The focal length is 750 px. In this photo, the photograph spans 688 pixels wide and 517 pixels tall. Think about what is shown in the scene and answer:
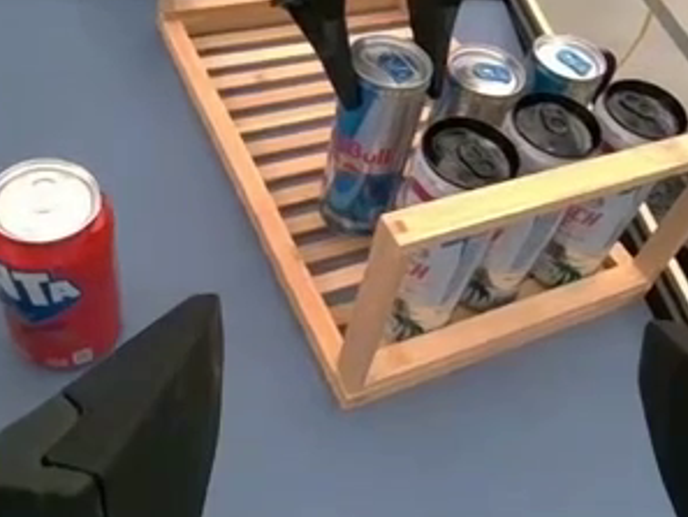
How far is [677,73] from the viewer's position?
86.63 inches

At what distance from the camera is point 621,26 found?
2295mm

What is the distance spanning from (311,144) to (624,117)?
25.1cm

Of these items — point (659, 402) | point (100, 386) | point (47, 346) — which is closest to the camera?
point (100, 386)

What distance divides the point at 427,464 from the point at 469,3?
49.8 centimetres

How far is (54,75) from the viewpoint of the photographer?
1.990 feet

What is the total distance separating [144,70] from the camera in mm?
626

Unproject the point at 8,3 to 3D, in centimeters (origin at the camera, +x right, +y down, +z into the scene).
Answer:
(-28.5, -21.7, 64.8)

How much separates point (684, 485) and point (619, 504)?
15.69 inches

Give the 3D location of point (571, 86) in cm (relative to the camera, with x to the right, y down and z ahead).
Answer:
(15.0, -11.3, 48.8)

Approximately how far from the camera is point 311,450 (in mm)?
450

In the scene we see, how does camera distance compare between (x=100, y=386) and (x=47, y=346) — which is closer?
(x=100, y=386)

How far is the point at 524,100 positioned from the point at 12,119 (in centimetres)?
37.7

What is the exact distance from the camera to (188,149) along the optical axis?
581 mm

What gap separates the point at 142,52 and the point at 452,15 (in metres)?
0.30

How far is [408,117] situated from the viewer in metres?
0.45

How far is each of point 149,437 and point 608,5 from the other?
2575 mm

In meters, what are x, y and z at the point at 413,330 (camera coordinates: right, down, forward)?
(0.045, 0.045, 0.486)

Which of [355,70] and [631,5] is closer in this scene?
[355,70]

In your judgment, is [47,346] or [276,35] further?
[276,35]

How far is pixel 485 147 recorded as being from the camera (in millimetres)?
403

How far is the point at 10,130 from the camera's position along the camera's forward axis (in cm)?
56.3

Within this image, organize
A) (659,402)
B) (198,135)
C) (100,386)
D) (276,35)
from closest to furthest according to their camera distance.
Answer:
1. (100,386)
2. (659,402)
3. (198,135)
4. (276,35)
